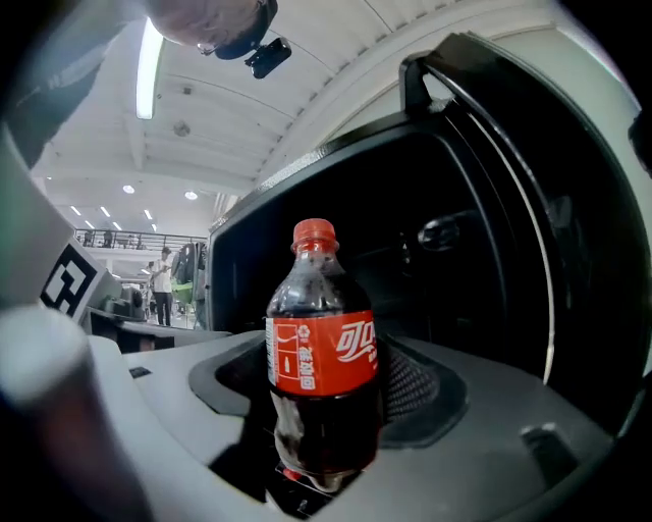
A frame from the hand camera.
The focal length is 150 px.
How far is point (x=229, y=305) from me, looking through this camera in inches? The camera is 8.9 in from point (x=229, y=305).
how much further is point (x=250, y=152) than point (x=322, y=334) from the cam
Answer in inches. My estimate is 71.6 in.
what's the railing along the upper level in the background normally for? keeping people from falling off
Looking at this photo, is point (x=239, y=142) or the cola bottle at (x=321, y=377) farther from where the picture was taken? It's point (x=239, y=142).
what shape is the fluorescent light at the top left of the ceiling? it's a long, narrow strip.
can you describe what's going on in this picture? a plastic bottle of dark soda with a red cap and red label stands on a grey surface, in front of a big black open compartment. behind it is a large white hall with ceiling lights, a railing up high and a person standing in the distance. the edges of the view are dark and curved like a fisheye lens.
